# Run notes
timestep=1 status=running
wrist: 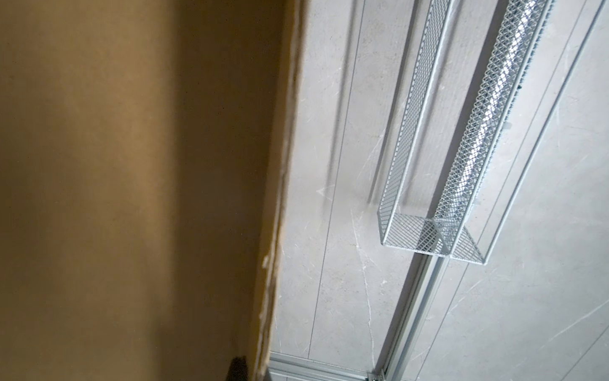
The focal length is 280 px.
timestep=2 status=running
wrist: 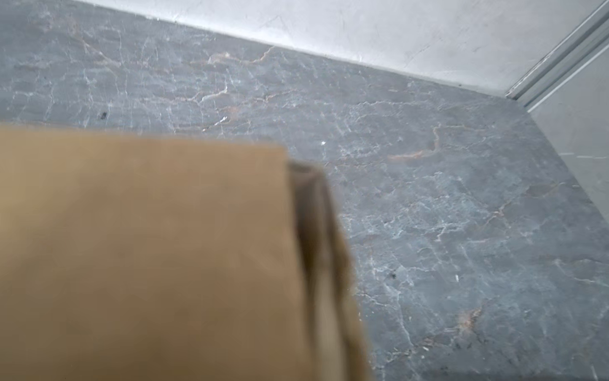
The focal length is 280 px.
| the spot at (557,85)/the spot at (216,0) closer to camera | The spot at (216,0). |
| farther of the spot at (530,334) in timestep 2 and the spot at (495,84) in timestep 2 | The spot at (495,84) in timestep 2. |
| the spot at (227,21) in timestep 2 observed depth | 394 mm. |
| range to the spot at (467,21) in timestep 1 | 432 mm. |
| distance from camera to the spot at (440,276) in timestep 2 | 283 mm. |
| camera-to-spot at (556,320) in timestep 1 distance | 613 mm. |
